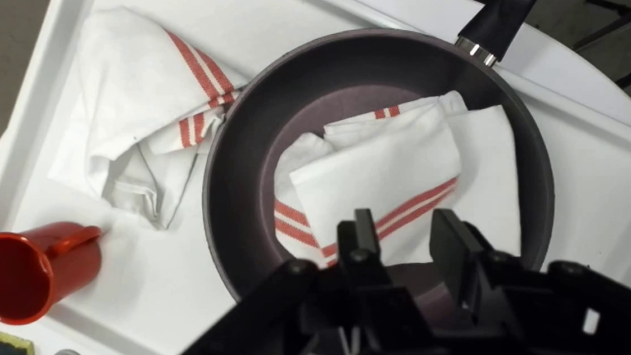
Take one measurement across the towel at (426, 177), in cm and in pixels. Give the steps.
True span ≈ 22.3 cm
Opposite edges: (275, 191), (516, 170)
Span in the image = √((516 − 275)² + (191 − 170)²) = 242 px
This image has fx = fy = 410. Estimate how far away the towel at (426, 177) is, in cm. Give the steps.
Distance from the camera = focal length × true span ÷ span in the image = 410 × 22.3 ÷ 242 = 37.8 cm
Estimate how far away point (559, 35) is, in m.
1.067
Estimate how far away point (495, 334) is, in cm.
10.0
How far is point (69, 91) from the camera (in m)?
0.446
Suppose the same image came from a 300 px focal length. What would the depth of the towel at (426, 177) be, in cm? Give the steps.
Distance from the camera = focal length × true span ÷ span in the image = 300 × 22.3 ÷ 242 = 27.6 cm
